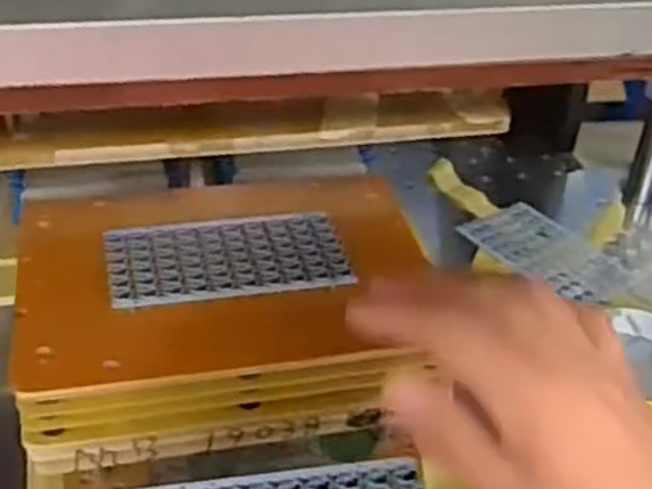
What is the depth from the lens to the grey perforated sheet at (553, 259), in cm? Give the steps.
Edges: (473, 220), (612, 300)
Real span across the line of sight ≈ 11.0 cm
Span in the image = √((612 - 473)² + (300 - 220)²) = 160 px
Focal length ≈ 910 px
Depth = focal length × real span / span in the image = 910 × 11.0 / 160 = 62.6 cm
